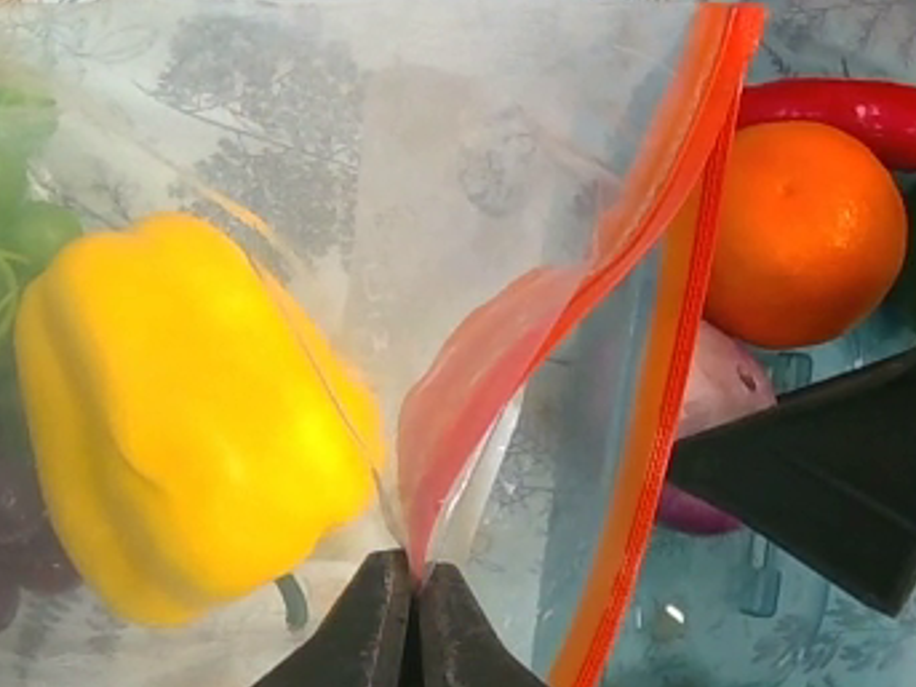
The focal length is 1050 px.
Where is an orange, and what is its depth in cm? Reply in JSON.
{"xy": [813, 217], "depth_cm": 32.5}
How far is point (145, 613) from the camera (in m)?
0.25
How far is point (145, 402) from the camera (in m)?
0.23
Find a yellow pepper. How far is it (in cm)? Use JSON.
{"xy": [209, 439], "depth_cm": 22.6}
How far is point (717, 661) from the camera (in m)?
0.41
